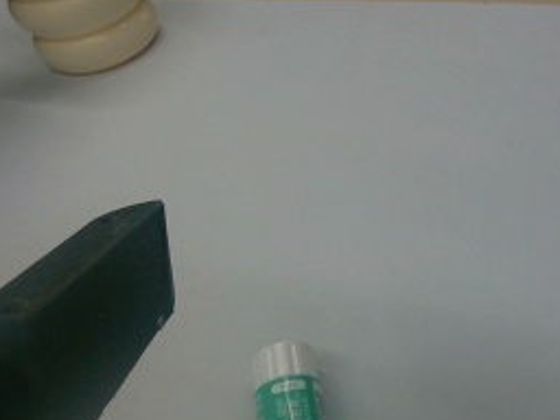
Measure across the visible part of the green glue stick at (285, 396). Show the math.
True size ≈ 2.4 cm
Endpoints: (256, 399), (319, 394)
Apparent size = √((319 - 256)² + (399 - 394)²) = 63 px
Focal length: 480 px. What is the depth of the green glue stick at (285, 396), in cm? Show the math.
Distance = focal length × true size / apparent size = 480 × 2.4 / 63 = 18.3 cm
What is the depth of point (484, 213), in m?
0.24
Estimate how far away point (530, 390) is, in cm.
18.5
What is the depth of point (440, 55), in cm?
34.5
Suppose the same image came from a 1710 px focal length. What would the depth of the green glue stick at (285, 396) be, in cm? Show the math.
Distance = focal length × true size / apparent size = 1710 × 2.4 / 63 = 65.1 cm
